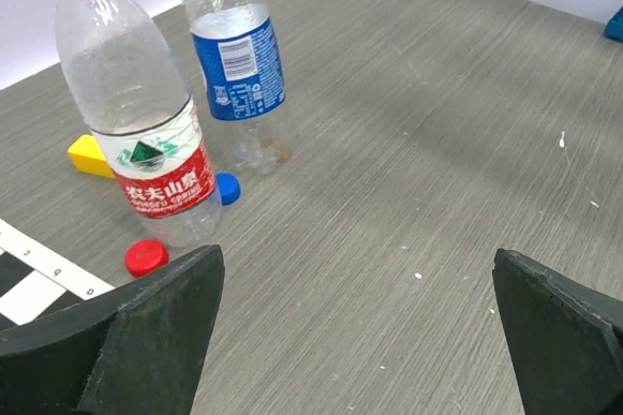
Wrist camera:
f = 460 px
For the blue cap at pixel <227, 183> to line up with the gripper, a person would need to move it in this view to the right.
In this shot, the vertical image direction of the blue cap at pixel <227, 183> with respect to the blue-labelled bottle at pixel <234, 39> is down.
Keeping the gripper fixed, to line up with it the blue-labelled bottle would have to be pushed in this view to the right.
